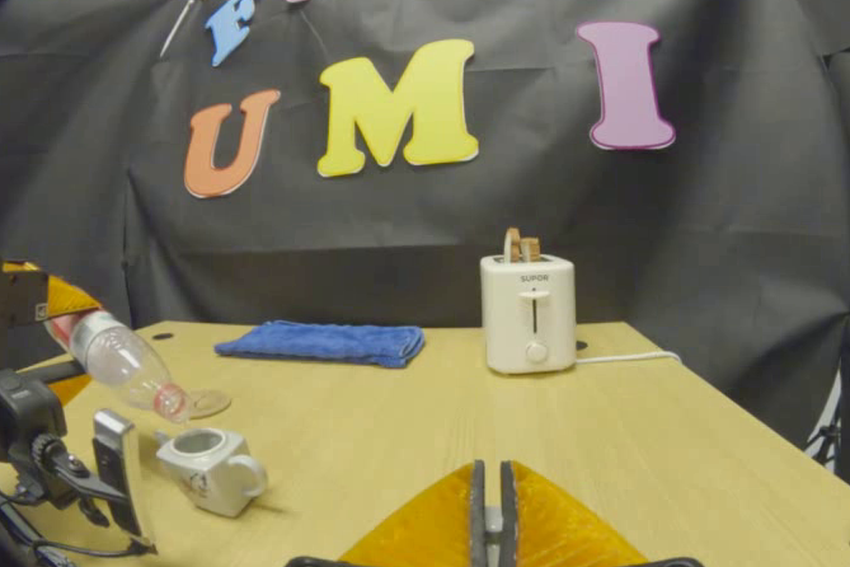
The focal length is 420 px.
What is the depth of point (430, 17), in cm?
72.6
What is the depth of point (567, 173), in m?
0.736
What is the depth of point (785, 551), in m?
0.167
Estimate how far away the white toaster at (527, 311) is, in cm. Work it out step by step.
True size ~ 12.9 cm
Opposite edges: (481, 313), (574, 310)
Size in the image = sqrt((574 - 481)**2 + (313 - 310)**2) = 93 px
Depth = focal length * true size / size in the image = 420 * 12.9 / 93 = 58.3 cm
